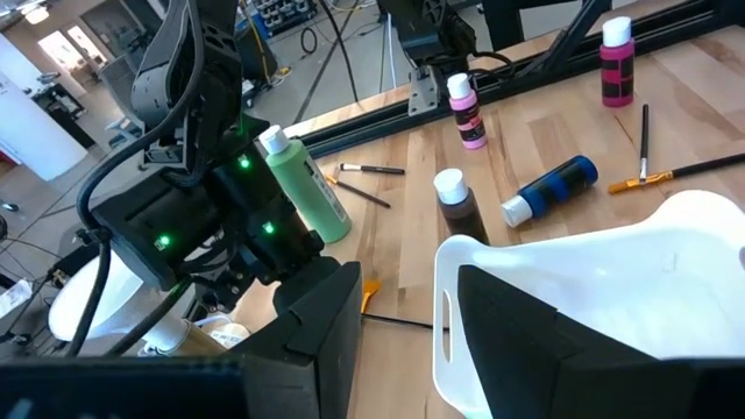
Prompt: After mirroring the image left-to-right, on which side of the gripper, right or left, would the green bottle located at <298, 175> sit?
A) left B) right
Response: B) right

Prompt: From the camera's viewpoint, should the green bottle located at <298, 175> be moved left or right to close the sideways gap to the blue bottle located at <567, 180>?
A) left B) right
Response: B) right

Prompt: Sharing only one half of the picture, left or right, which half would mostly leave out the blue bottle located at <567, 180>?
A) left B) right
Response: A) left

